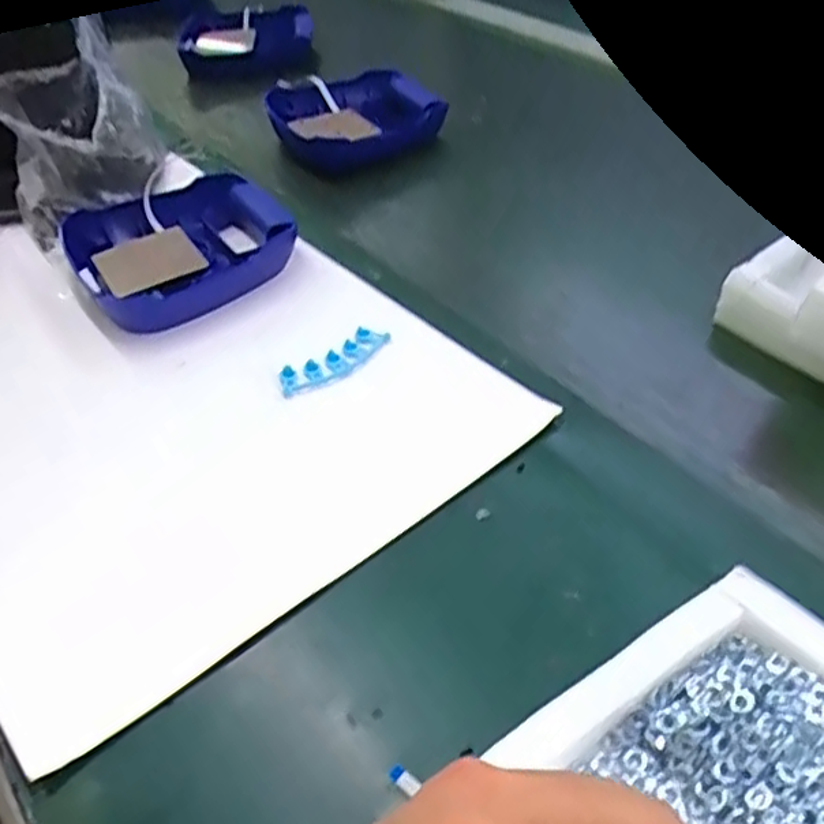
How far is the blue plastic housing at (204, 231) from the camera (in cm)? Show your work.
Endpoints: (78, 280), (294, 219)
Physical span ≈ 20.5 cm
Span in the image = √((294 − 78)² + (280 − 219)²) = 224 px
Focal length ≈ 790 px
Distance = focal length × physical span / span in the image = 790 × 20.5 / 224 = 72.3 cm
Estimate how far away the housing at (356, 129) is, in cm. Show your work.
Endpoints: (278, 138), (446, 101)
Physical span ≈ 20.0 cm
Span in the image = √((446 − 278)² + (138 − 101)²) = 172 px
Distance = focal length × physical span / span in the image = 790 × 20.0 / 172 = 91.9 cm
